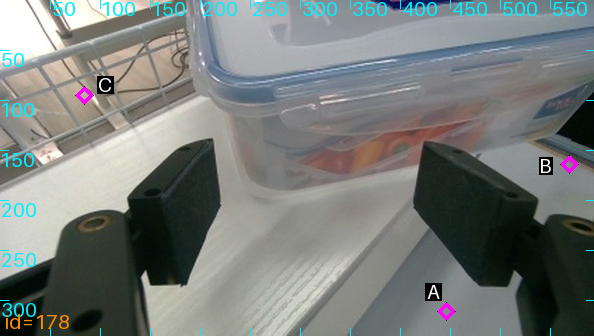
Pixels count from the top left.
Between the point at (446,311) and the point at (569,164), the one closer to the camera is the point at (446,311).
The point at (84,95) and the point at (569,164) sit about 1940mm from each other.
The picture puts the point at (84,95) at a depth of 1592mm.
